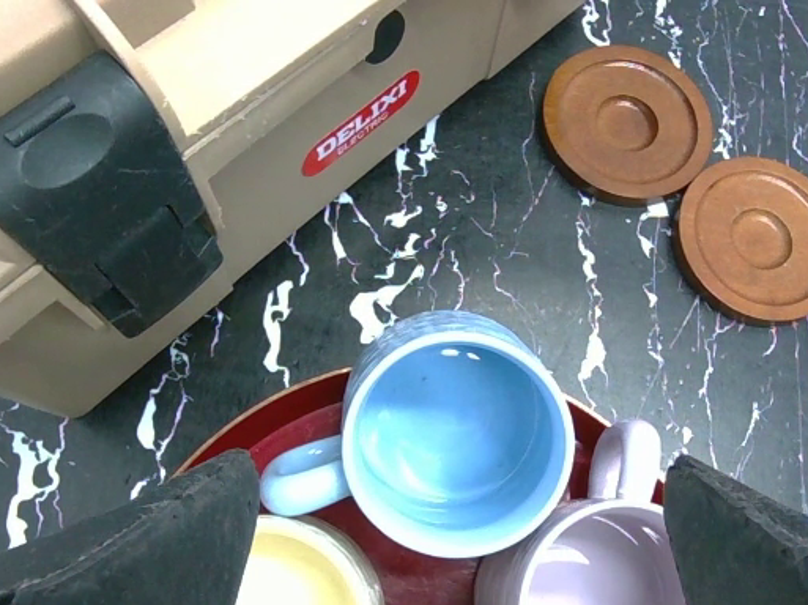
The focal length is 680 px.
If each object's y is its pixel distance from the top edge of the image, which is farther from zero, the light blue mug at (451,452) or the mauve mug at (577,599)?

the mauve mug

If the gripper drifted off the mauve mug at (577,599) and ended up over the light blue mug at (451,452), which way did it drift, left or right?

left

If the hand sits mid-frame, which side of it, left or right, has less room to spare because of the wooden coaster at (763,243)?

right

